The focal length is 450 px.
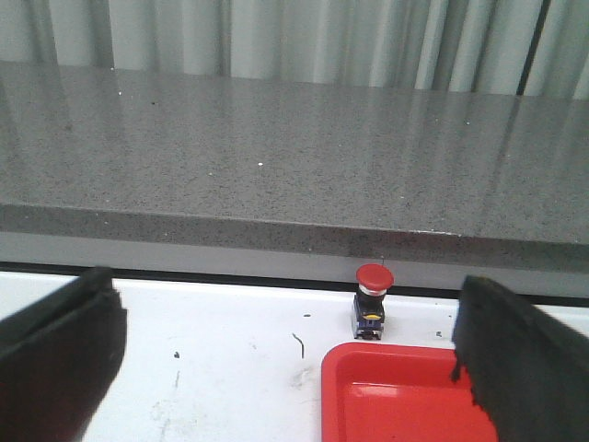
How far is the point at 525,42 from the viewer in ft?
3.45

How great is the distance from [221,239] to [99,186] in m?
0.17

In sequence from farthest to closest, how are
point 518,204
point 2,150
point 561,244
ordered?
point 2,150 → point 518,204 → point 561,244

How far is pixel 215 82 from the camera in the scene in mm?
1046

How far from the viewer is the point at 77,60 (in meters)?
1.08

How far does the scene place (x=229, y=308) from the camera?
1.720 feet

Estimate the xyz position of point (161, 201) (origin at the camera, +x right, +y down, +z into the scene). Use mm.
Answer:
(-161, 1, 542)

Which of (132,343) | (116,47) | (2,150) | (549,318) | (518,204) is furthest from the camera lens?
(116,47)

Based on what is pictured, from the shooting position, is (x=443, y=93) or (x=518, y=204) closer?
(x=518, y=204)

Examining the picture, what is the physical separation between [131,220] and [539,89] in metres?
1.02

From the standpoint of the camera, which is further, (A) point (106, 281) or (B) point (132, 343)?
(B) point (132, 343)

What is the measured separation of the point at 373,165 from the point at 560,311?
0.30 metres

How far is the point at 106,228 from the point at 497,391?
0.52 metres

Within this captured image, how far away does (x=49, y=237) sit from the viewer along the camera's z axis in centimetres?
53.9

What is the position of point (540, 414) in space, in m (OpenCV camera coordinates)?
(0.039, 0.034, 0.072)

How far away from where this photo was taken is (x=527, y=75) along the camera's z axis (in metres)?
1.10

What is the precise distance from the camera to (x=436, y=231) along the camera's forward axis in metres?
0.52

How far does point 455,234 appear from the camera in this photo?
51.5cm

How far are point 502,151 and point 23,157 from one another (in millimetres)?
728

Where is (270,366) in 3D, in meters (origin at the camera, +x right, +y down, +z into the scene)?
(-0.025, 0.166, 0.454)

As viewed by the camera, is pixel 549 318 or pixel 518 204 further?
pixel 518 204

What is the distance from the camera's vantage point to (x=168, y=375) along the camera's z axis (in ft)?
1.43

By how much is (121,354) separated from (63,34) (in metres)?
1.15
